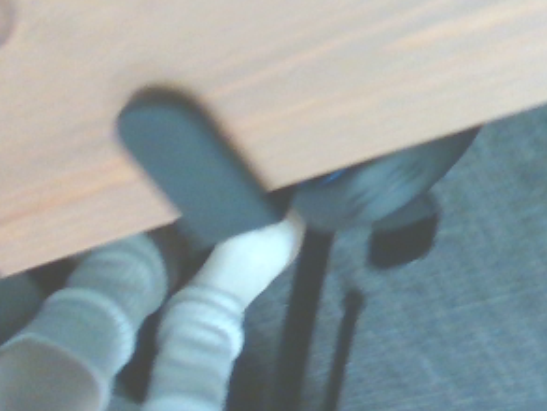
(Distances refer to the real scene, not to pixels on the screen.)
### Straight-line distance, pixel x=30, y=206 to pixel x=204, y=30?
11.7 cm

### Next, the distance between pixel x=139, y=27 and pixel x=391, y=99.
8.9 cm

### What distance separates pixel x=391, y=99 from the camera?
37.6 cm

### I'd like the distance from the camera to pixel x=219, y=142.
39.9 cm

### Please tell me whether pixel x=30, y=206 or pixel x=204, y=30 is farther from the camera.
Pixel x=30, y=206

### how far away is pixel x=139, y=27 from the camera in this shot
38.4 cm

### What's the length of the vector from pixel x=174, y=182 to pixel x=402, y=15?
10.8 cm

